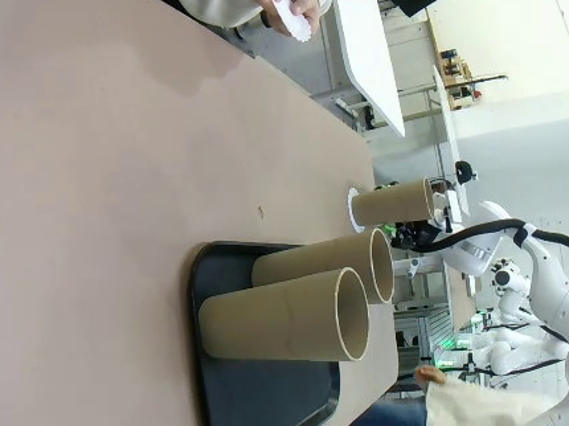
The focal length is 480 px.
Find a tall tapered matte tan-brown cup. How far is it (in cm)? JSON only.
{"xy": [311, 318], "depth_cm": 41.0}
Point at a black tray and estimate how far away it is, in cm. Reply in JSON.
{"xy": [263, 406], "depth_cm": 57.3}
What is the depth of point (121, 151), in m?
0.404
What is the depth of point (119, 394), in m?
0.375
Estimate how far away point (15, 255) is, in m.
0.297
